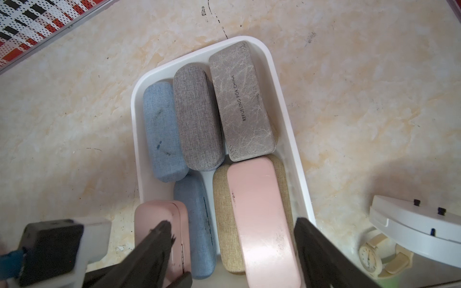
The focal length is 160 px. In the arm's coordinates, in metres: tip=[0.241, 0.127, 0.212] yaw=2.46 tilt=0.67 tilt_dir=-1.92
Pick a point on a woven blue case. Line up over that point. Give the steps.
Woven blue case: pixel (162, 129)
Spot straight below the gripper: (256, 197)
Gap right in the image ≈ -0.158 m
Gap up in the image ≈ 0.098 m
Image right, in the arm's axes = (cos(yaw), sin(yaw)) = (cos(2.46), sin(2.46)) = (-0.777, 0.630)
Image up, in the arm's axes = (-sin(yaw), cos(yaw)) = (-0.630, -0.777)
Move = gap right × image right + gap up × image up = -0.158 × (-0.777, 0.630) + 0.098 × (-0.630, -0.777) = (0.061, -0.176) m
New position = tip + move = (0.241, 0.127) + (0.061, -0.176) = (0.302, -0.049) m
Length of the move = √(0.061² + (-0.176)²) = 0.186 m
Already lined up (within 0.02 m)? 0.186 ≥ 0.02, so no
